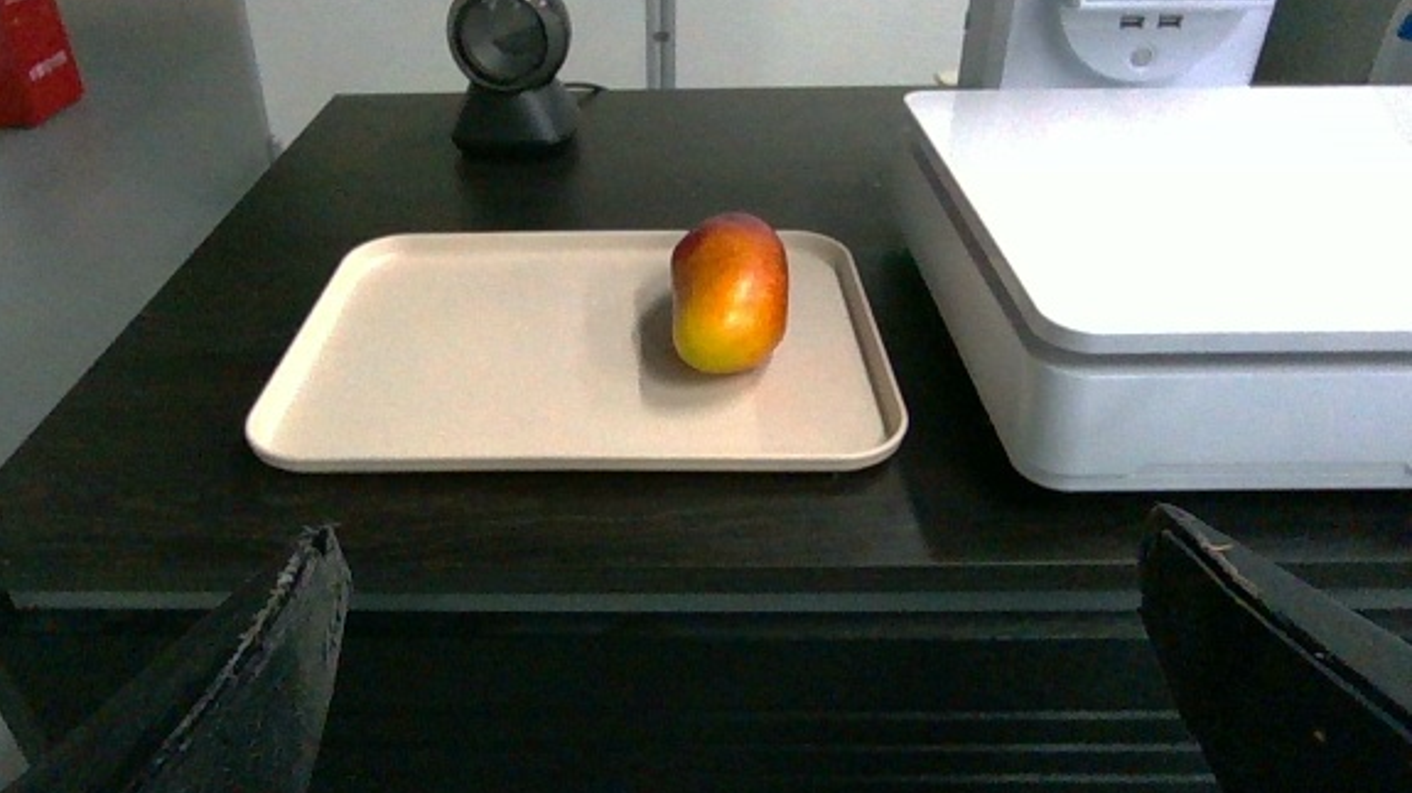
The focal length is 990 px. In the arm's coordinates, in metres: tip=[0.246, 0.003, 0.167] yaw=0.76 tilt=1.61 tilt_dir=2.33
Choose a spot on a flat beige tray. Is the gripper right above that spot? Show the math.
Flat beige tray: pixel (480, 359)
Going straight down, the gripper lands: below the picture
Error right in the picture: about -0.096 m
Error up in the picture: about 0.363 m
Picture right, in the arm's axes = (cos(yaw), sin(yaw)) = (cos(0.76), sin(0.76)) = (0.725, 0.689)
Picture up, in the arm's axes = (-sin(yaw), cos(yaw)) = (-0.689, 0.725)
Move = error right * picture right + error up * picture up = -0.096 * (0.725, 0.689) + 0.363 * (-0.689, 0.725) = (-0.320, 0.197) m
Target = tip + move = (0.246, 0.003) + (-0.320, 0.197) = (-0.074, 0.200) m
Distance to move = sqrt((-0.320)^2 + 0.197^2) = 0.376 m
Lined up (within 0.02 m)? 0.376 >= 0.02, so no
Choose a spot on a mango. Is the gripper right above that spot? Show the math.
Mango: pixel (728, 293)
Going straight down, the gripper lands: below the picture
Error right in the picture: about 0.029 m
Error up in the picture: about 0.343 m
Picture right, in the arm's axes = (cos(yaw), sin(yaw)) = (cos(0.76), sin(0.76)) = (0.725, 0.689)
Picture up, in the arm's axes = (-sin(yaw), cos(yaw)) = (-0.689, 0.725)
Move = error right * picture right + error up * picture up = 0.029 * (0.725, 0.689) + 0.343 * (-0.689, 0.725) = (-0.215, 0.269) m
Target = tip + move = (0.246, 0.003) + (-0.215, 0.269) = (0.031, 0.272) m
Distance to move = sqrt((-0.215)^2 + 0.269^2) = 0.344 m
Lined up (within 0.02 m)? 0.344 >= 0.02, so no
